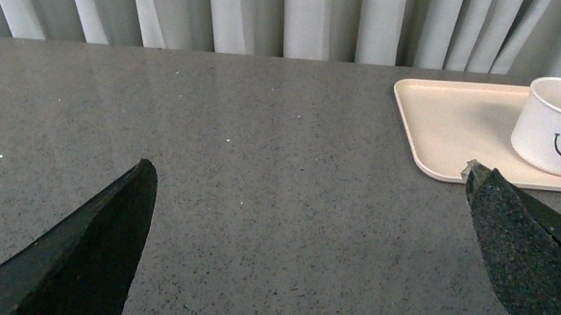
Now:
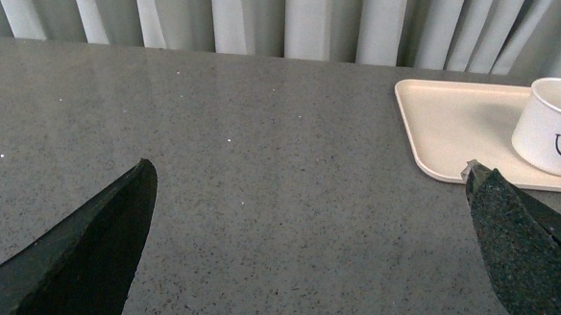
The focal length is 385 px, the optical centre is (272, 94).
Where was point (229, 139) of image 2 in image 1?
[228, 139]
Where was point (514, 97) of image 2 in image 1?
[513, 96]
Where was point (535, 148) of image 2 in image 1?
[534, 147]
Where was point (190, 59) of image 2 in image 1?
[189, 59]
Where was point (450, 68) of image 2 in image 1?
[449, 68]
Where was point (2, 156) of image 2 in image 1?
[0, 156]
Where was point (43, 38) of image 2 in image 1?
[42, 38]
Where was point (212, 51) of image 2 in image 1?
[211, 51]
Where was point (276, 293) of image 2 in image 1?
[275, 293]
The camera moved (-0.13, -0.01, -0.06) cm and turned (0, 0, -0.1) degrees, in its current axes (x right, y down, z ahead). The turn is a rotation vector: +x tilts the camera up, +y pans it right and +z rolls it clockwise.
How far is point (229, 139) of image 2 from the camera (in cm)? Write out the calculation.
In image 1: (228, 139)
Lens distortion: small
Without the rotation = (228, 139) rotated by (0, 0, 0.1) degrees = (228, 139)
Parallax in x = 228 - 229 = -1 px, too small to triangulate
Estimated depth ≈ 49.5 cm
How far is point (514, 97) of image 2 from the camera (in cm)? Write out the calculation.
In image 1: (513, 96)
Lens distortion: small
Without the rotation = (513, 96) rotated by (0, 0, 0.1) degrees = (513, 96)
Parallax in x = 513 - 514 = -1 px, too small to triangulate
Estimated depth ≈ 59.0 cm
